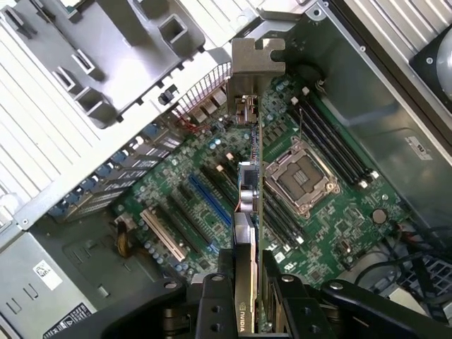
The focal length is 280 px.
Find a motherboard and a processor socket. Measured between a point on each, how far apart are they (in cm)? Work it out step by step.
Motherboard: at (327, 215), depth: about 39.0 cm
Processor socket: at (299, 176), depth: about 38.7 cm
Offset in the image plane: about 6.9 cm
Depth offset = 39.0 - 38.7 = 0.3 cm
Total distance = sqrt(offset in the image plane^2 + depth offset^2) = sqrt(6.9^2 + 0.3^2) = 6.9 cm
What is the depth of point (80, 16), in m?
0.400
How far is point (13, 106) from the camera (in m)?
0.412
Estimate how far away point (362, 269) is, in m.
0.395
